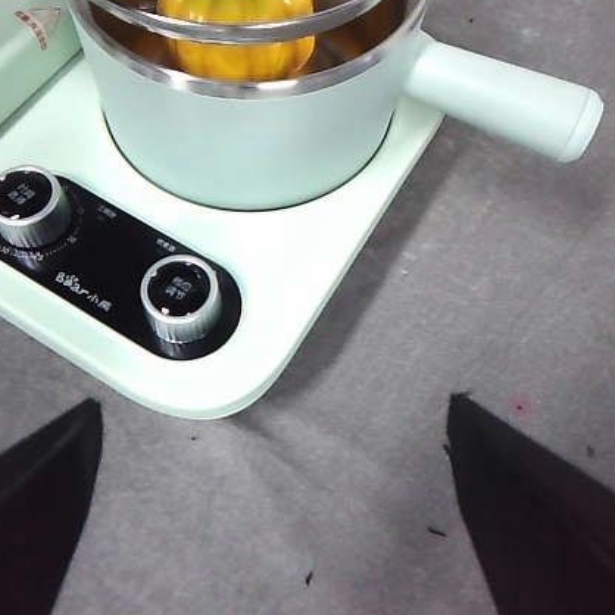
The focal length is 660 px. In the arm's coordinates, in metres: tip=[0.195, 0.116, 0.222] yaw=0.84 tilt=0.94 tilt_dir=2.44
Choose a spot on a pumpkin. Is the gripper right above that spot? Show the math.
Pumpkin: at (233, 11)
Spot straight below the gripper: (284, 575)
Gap right in the image ≈ -0.024 m
Gap up in the image ≈ 0.226 m
Image right, in the arm's axes = (cos(yaw), sin(yaw)) = (cos(0.84), sin(0.84)) = (0.667, 0.745)
Image up, in the arm's axes = (-sin(yaw), cos(yaw)) = (-0.745, 0.667)
Move = gap right * image right + gap up * image up = -0.024 * (0.667, 0.745) + 0.226 * (-0.745, 0.667) = (-0.184, 0.133) m
New position = tip + move = (0.195, 0.116) + (-0.184, 0.133) = (0.011, 0.249) m
Length of the move = sqrt((-0.184)^2 + 0.133^2) = 0.227 m
Lined up (within 0.02 m)? 0.227 >= 0.02, so no
